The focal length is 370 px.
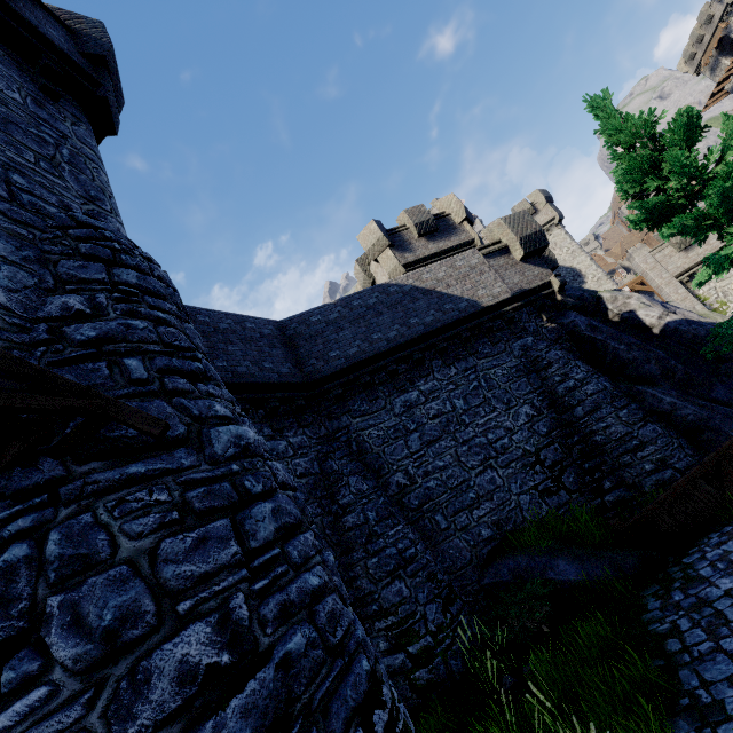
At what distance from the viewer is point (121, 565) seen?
9.31ft

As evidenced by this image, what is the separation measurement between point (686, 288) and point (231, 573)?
34.1 m

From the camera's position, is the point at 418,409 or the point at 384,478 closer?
the point at 384,478

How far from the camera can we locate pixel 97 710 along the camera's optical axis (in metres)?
2.36

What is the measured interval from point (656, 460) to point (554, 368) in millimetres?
3813

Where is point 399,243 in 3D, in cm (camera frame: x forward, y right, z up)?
(2002, 178, 672)

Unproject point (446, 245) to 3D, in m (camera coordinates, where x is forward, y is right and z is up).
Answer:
(20.20, 4.39, 6.66)

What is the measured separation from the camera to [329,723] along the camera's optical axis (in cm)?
319

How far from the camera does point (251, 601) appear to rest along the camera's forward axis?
3.30 m

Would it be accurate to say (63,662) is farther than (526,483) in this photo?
No

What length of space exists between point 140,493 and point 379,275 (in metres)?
19.0

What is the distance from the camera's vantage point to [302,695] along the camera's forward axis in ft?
10.3

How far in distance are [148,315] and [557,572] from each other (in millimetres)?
10118

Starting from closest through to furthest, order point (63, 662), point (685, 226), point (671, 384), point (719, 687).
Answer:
point (63, 662) → point (719, 687) → point (685, 226) → point (671, 384)

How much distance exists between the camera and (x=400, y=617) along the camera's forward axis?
8.02 m

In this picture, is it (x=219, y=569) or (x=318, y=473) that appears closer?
(x=219, y=569)

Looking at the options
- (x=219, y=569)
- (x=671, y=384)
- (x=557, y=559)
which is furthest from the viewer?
(x=671, y=384)

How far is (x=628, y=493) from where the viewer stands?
10648mm

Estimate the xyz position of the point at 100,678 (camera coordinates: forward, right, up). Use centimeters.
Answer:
(246, -179, -209)

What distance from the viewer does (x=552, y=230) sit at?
119 feet

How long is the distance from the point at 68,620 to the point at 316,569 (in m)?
2.22

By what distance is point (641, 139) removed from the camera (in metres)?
11.0

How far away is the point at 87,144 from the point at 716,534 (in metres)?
15.1
